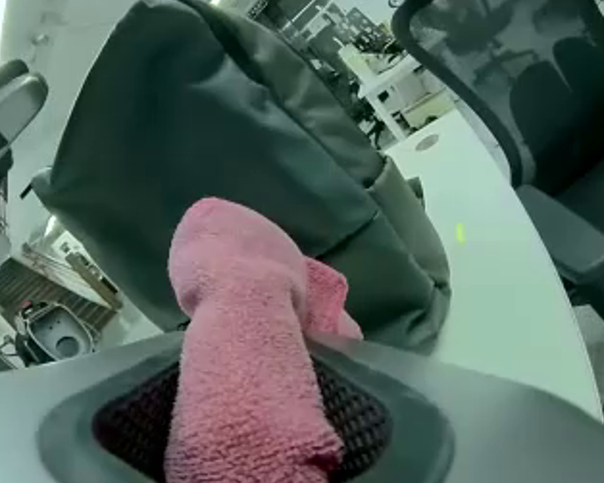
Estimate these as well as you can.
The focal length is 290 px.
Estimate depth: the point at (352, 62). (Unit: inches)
It's about 61.2 in away.
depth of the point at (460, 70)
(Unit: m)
Close to 0.565 m.
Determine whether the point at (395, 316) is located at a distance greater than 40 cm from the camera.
No.
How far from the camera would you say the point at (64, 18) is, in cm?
The camera is 133.5 cm from the point at (64, 18).
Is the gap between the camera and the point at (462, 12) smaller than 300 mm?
No.
